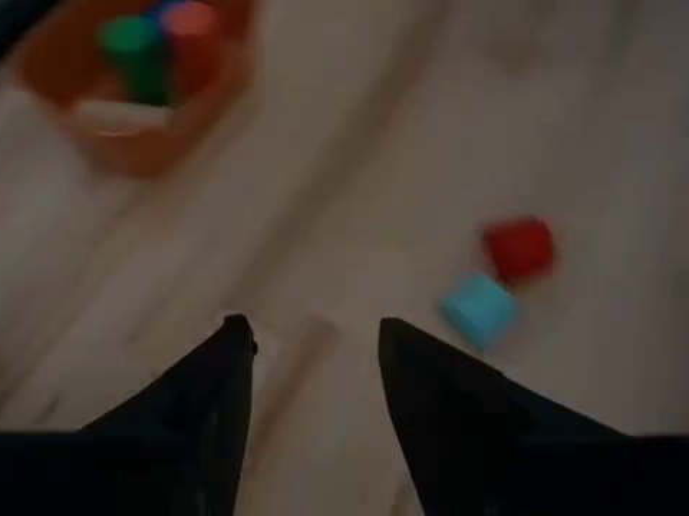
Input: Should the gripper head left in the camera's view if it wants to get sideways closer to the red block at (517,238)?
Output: no
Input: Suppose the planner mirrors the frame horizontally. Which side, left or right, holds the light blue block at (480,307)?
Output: left
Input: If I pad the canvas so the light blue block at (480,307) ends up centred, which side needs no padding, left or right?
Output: left
